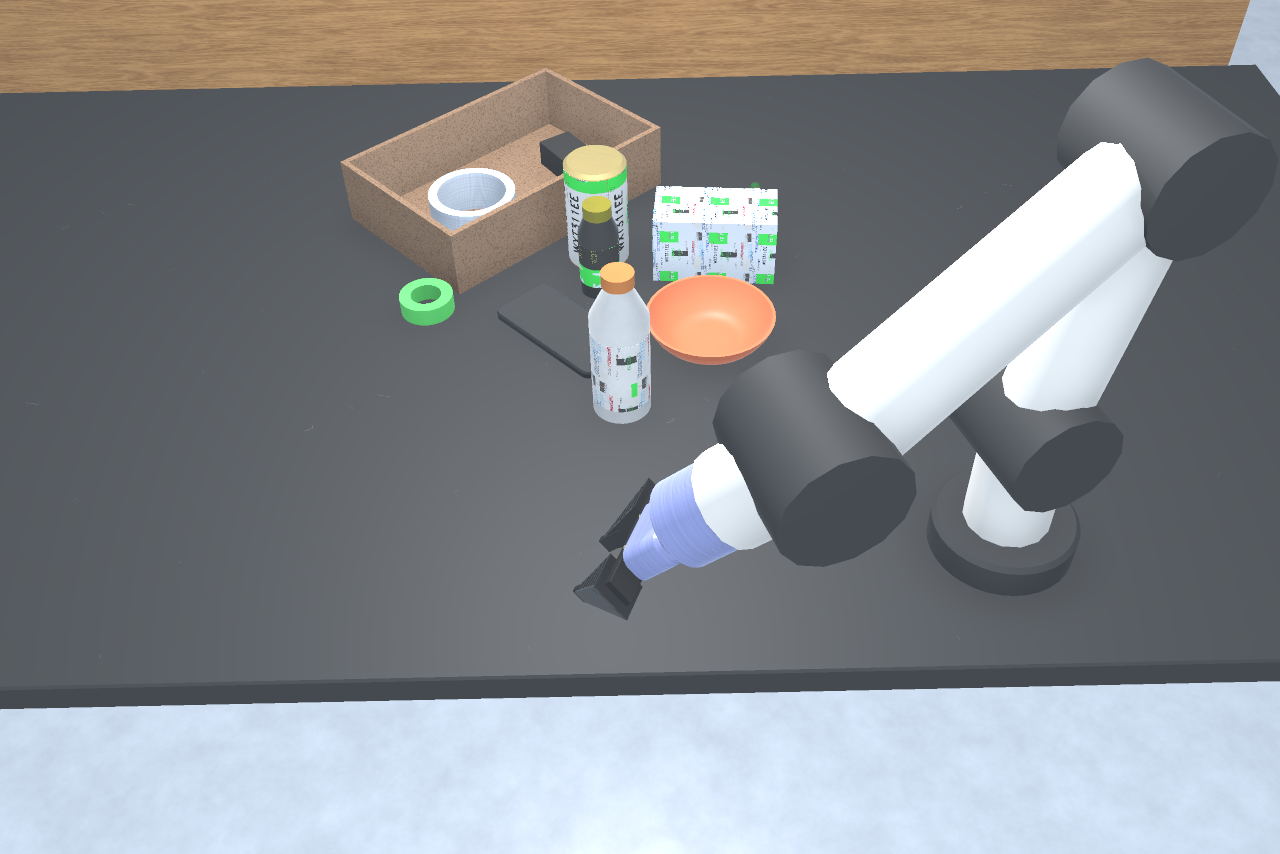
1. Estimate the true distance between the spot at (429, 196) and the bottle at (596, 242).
0.22 metres
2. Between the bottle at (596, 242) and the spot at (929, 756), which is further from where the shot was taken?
the spot at (929, 756)
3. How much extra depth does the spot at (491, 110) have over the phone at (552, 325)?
0.22 metres
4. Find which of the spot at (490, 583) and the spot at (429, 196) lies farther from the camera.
the spot at (429, 196)
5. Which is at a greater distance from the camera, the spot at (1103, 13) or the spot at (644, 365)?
the spot at (1103, 13)
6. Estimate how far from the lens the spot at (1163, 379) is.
1.20 metres
